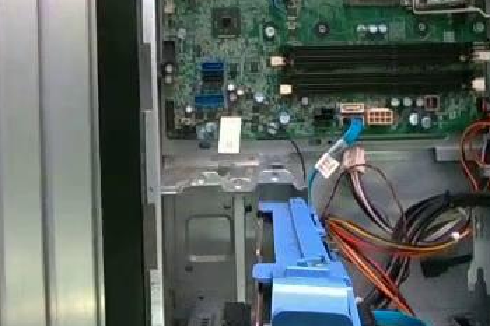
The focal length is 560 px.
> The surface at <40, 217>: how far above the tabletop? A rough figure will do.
About 0.00 m.
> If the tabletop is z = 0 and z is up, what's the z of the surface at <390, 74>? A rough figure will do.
About 0.02 m.
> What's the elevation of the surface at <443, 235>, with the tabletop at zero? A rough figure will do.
About 0.05 m.
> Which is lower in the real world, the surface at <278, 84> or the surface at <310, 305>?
The surface at <278, 84>.
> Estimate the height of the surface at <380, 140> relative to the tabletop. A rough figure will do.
About 0.00 m.
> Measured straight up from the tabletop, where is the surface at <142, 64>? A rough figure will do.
About 0.17 m.
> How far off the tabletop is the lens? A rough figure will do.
About 0.43 m.
